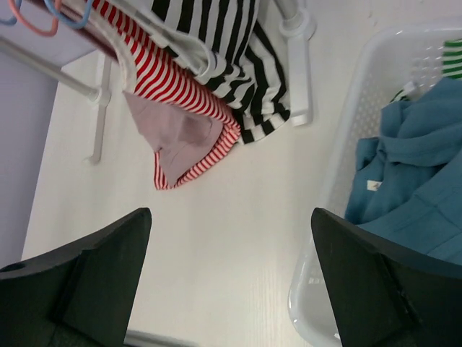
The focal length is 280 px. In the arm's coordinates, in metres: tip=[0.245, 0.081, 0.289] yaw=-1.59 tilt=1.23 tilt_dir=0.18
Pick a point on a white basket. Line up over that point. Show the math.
White basket: at (401, 54)
Going straight down, the gripper lands at: (334, 246)
Gap right in the picture: about 0.114 m
Gap up in the picture: about 0.201 m
Picture right, in the arm's axes = (cos(yaw), sin(yaw)) = (cos(-1.59), sin(-1.59)) = (-0.019, -1.000)
Picture up, in the arm's axes = (-sin(yaw), cos(yaw)) = (1.000, -0.019)
Move = gap right * picture right + gap up * picture up = 0.114 * (-0.019, -1.000) + 0.201 * (1.000, -0.019) = (0.199, -0.118) m
Goal = tip + move = (0.245, 0.081) + (0.199, -0.118) = (0.444, -0.037) m
Distance to move = sqrt(0.199^2 + (-0.118)^2) = 0.231 m
Lined up already (within 0.02 m)? 0.231 >= 0.02, so no
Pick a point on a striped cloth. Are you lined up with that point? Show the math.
Striped cloth: at (153, 77)
Going straight down, the gripper lands at: (334, 246)
Gap right in the picture: about -0.145 m
Gap up in the picture: about 0.186 m
Picture right, in the arm's axes = (cos(yaw), sin(yaw)) = (cos(-1.59), sin(-1.59)) = (-0.019, -1.000)
Picture up, in the arm's axes = (-sin(yaw), cos(yaw)) = (1.000, -0.019)
Move = gap right * picture right + gap up * picture up = -0.145 * (-0.019, -1.000) + 0.186 * (1.000, -0.019) = (0.189, 0.141) m
Goal = tip + move = (0.245, 0.081) + (0.189, 0.141) = (0.434, 0.222) m
Distance to move = sqrt(0.189^2 + 0.141^2) = 0.236 m
Lined up (within 0.02 m)? 0.236 >= 0.02, so no
